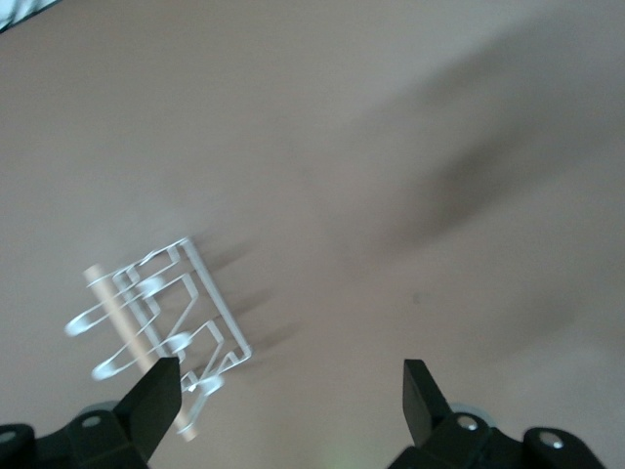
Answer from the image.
distance camera the spot at (x=285, y=234) -> 629 mm.
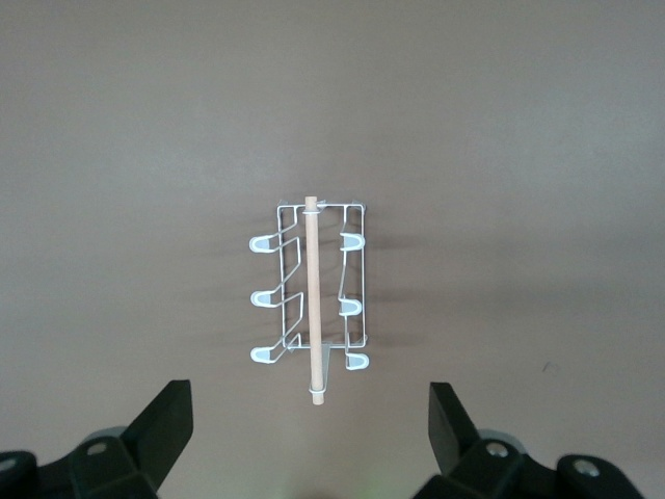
distance camera the spot at (x=148, y=218) -> 639 mm.
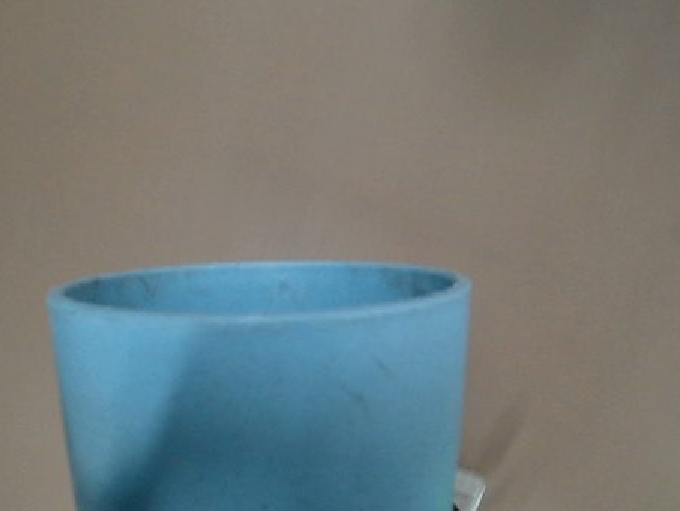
distance camera the spot at (x=446, y=148) -> 489 mm.
